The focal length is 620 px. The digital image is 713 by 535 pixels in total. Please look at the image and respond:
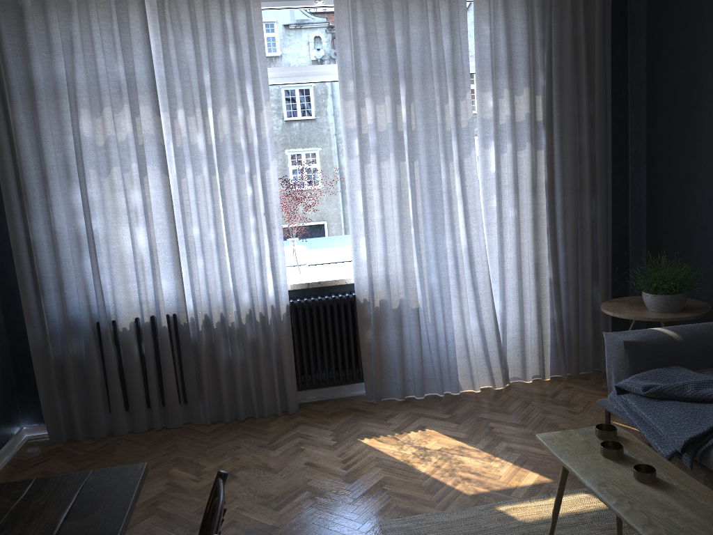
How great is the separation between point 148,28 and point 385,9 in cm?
142

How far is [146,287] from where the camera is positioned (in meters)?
3.86

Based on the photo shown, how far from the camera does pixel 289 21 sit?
4091mm

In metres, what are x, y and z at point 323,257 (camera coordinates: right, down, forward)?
(-0.23, -0.14, 4.37)

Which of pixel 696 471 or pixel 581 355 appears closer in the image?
pixel 696 471

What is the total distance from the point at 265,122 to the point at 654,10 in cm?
260

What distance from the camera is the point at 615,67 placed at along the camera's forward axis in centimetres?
428

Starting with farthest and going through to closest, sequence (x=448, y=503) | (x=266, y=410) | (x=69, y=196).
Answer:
(x=266, y=410) → (x=69, y=196) → (x=448, y=503)

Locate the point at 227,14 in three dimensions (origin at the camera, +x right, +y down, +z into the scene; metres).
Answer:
(-0.77, -1.56, 3.66)

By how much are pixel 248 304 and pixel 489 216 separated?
1.69 meters

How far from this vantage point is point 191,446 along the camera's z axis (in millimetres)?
3691

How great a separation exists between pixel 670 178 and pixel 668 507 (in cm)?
286

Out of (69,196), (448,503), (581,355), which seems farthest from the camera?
(581,355)

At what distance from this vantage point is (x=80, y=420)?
3.90 metres

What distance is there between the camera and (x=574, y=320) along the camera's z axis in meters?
4.28

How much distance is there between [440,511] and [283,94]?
2.81m

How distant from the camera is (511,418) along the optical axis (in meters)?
3.72

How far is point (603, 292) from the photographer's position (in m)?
4.29

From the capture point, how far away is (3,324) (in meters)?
3.89

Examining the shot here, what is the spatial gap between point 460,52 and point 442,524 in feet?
9.11

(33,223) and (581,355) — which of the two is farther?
(581,355)

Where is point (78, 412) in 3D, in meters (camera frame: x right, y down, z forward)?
(-1.75, 0.85, 3.88)

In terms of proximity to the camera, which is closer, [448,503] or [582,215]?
[448,503]
